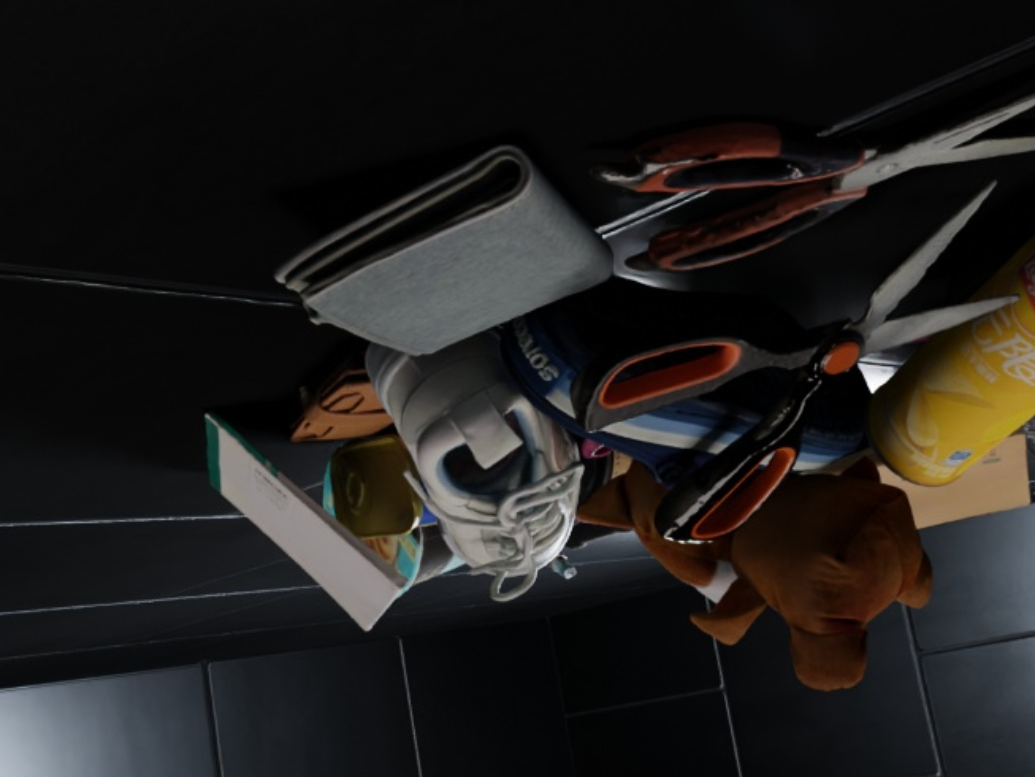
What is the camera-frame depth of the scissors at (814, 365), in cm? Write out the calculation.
Opposite edges: (581, 383), (991, 192)
Actual span parallel to the image plane ~ 20.4 cm
Span in the image = sqrt((991 - 581)**2 + (383 - 192)**2) = 452 px
Focal length ~ 1450 px
Distance from the camera = focal length * actual span / span in the image = 1450 * 20.4 / 452 = 65.4 cm
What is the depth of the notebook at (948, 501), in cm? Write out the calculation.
Opposite edges: (880, 481), (1027, 446)
Actual span parallel to the image plane ~ 10.1 cm
Span in the image = sqrt((1027 - 880)**2 + (481 - 446)**2) = 151 px
Distance from the camera = focal length * actual span / span in the image = 1450 * 10.1 / 151 = 97.0 cm
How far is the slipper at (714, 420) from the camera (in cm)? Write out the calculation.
Opposite edges: (501, 352), (867, 402)
Actual span parallel to the image plane ~ 18.9 cm
Span in the image = sqrt((867 - 501)**2 + (402 - 352)**2) = 369 px
Distance from the camera = focal length * actual span / span in the image = 1450 * 18.9 / 369 = 74.3 cm
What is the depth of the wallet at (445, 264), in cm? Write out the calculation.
Opposite edges: (314, 320), (559, 193)
Actual span parallel to the image plane ~ 10.8 cm
Span in the image = sqrt((559 - 314)**2 + (320 - 193)**2) = 276 px
Distance from the camera = focal length * actual span / span in the image = 1450 * 10.8 / 276 = 56.7 cm
